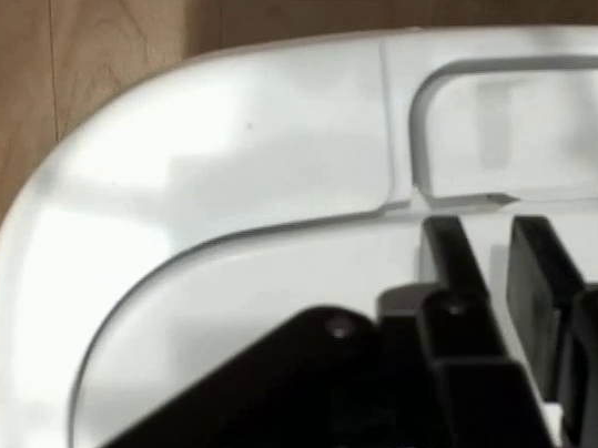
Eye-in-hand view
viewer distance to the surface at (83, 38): 74.6 centimeters
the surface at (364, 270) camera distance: 20.4 centimeters
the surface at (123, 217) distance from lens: 19.8 centimeters
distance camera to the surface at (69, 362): 20.2 centimeters
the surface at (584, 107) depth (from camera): 20.4 centimeters
